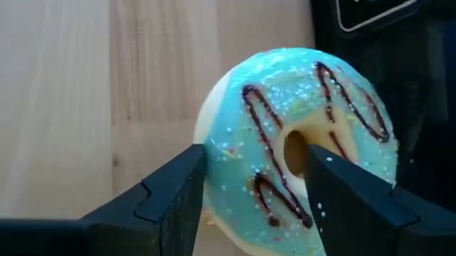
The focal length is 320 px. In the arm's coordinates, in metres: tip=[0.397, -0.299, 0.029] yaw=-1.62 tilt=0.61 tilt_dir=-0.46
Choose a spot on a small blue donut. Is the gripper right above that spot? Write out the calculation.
Small blue donut: pixel (295, 92)
Spot straight below the gripper: (245, 159)
Error right in the picture ≈ 0.011 m
Error up in the picture ≈ 0.021 m
Picture right, in the arm's axes = (cos(yaw), sin(yaw)) = (cos(-1.62), sin(-1.62)) = (-0.049, -0.999)
Picture up, in the arm's axes = (-sin(yaw), cos(yaw)) = (0.999, -0.049)
Move = error right · picture right + error up · picture up = 0.011 · (-0.049, -0.999) + 0.021 · (0.999, -0.049) = (0.020, -0.012) m
New position = tip + move = (0.397, -0.299) + (0.020, -0.012) = (0.417, -0.311) m
Length of the move = √(0.020² + (-0.012)²) = 0.023 m
Lined up (within 0.02 m)? 0.023 ≥ 0.02, so no
